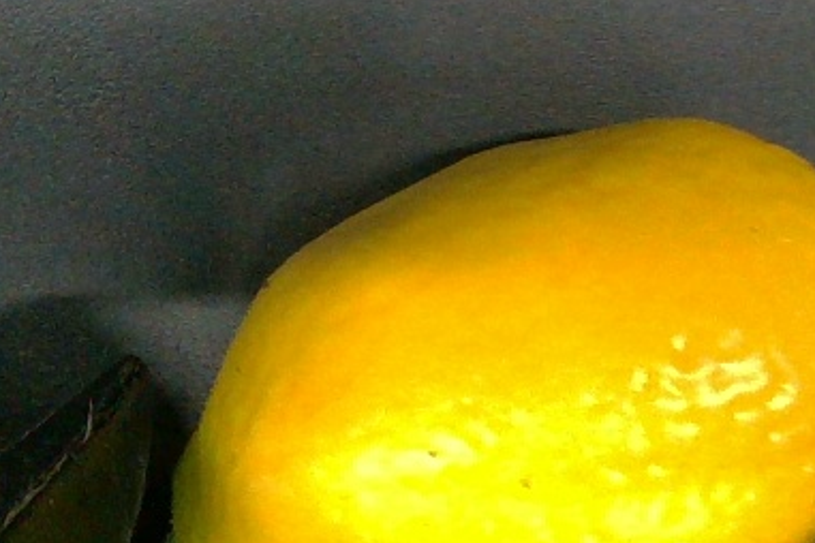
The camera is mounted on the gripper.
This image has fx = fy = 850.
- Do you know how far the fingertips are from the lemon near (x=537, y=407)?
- Around 0.028 m.
